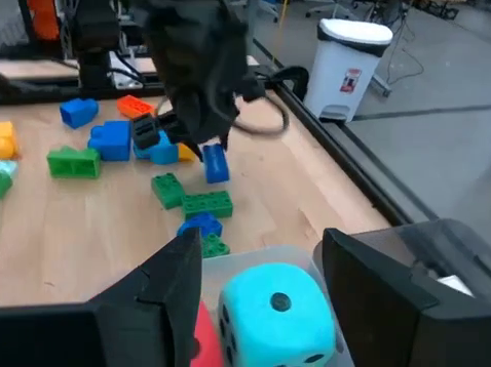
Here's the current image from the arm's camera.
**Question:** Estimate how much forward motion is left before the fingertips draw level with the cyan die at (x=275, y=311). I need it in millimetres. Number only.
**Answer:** 109

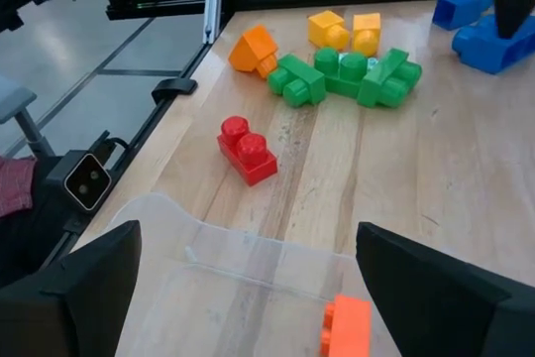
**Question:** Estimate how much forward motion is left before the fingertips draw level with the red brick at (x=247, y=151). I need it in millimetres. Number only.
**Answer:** 177

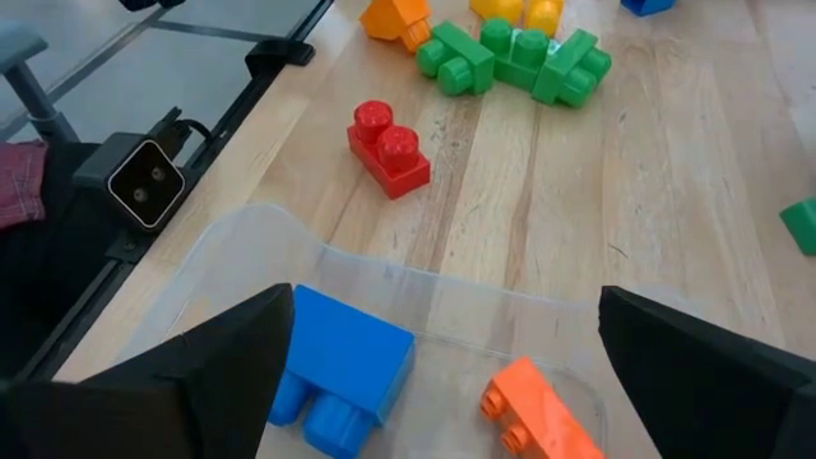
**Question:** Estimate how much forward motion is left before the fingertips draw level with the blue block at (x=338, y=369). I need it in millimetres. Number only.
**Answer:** 48

